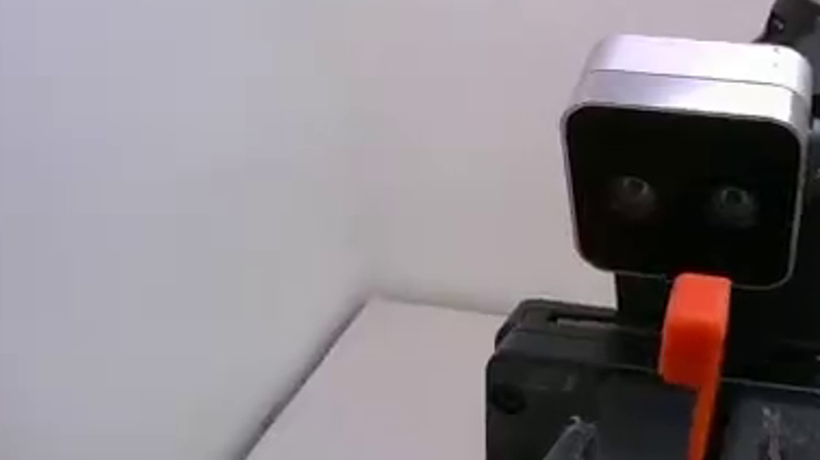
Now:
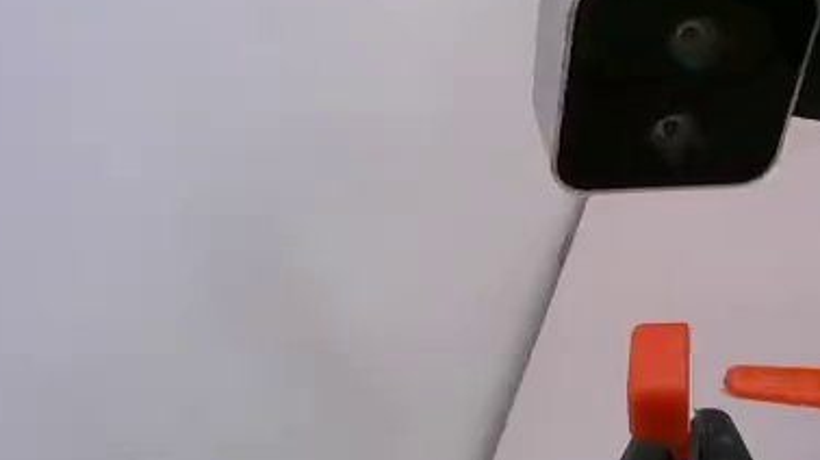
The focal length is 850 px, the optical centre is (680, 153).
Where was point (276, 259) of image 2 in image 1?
out of view
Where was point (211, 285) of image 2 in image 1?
out of view
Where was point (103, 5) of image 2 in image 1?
out of view
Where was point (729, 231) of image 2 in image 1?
[434, 453]
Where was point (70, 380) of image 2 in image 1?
out of view
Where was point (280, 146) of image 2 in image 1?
out of view
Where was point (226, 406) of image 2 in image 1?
out of view
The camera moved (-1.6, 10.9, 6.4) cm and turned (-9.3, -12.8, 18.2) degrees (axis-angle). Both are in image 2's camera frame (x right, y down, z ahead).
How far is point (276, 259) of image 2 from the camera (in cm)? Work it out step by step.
Match in image 1: out of view, so can't triangulate
Estimated depth ≈ 47.3 cm
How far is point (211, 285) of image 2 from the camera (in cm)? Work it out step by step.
Match in image 1: out of view, so can't triangulate
Estimated depth ≈ 42.7 cm
